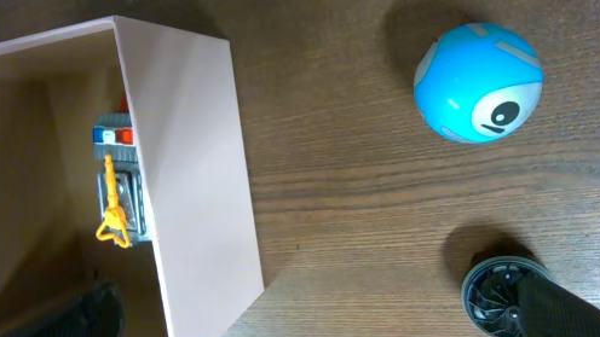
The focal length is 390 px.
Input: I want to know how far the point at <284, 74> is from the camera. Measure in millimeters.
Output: 266
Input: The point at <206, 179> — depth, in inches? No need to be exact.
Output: 10
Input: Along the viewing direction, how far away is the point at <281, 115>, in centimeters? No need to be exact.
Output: 27
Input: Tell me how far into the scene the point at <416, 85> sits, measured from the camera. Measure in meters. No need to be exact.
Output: 0.20
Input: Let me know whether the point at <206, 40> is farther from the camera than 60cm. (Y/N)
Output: N
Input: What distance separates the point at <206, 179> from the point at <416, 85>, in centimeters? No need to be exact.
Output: 14
